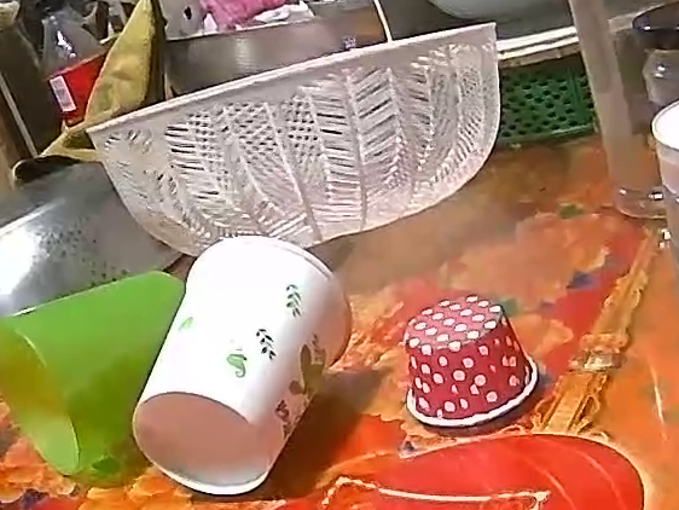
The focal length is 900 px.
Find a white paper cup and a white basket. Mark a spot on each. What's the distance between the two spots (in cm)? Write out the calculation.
White paper cup: pixel (260, 330), depth ≈ 31.3 cm
White basket: pixel (354, 139), depth ≈ 40.3 cm
Gap across the image ≈ 10.5 cm
Depth gap = 40.3 - 31.3 = 9.0 cm
Distance = √(gap across the image² + depth gap²) = √(10.5² + 9.0²) = 13.8 cm
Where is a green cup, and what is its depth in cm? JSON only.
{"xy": [71, 363], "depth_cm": 34.8}
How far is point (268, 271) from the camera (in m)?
0.329
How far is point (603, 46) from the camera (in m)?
0.363
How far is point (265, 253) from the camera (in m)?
0.335
